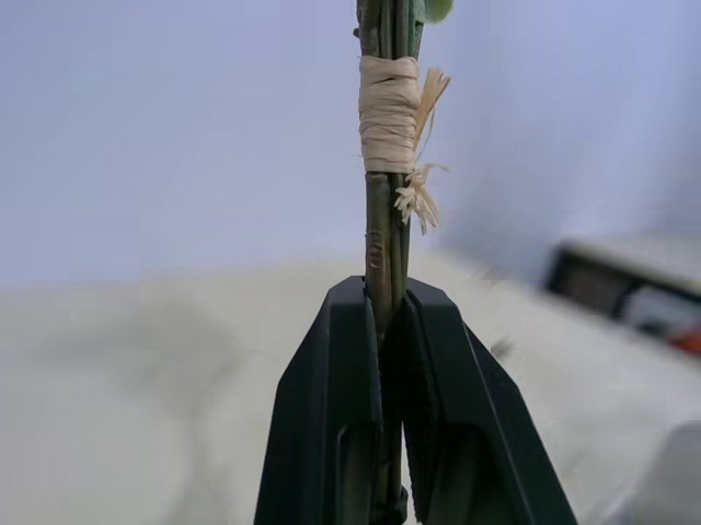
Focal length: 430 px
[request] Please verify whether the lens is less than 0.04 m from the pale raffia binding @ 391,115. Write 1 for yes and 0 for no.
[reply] 0
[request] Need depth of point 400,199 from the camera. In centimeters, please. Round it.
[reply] 8 cm
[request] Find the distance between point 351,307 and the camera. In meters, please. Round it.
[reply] 0.07 m
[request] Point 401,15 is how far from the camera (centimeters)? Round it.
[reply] 8 cm
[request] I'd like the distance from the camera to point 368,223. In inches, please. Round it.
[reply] 3 in
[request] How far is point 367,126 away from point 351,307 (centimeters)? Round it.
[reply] 4 cm
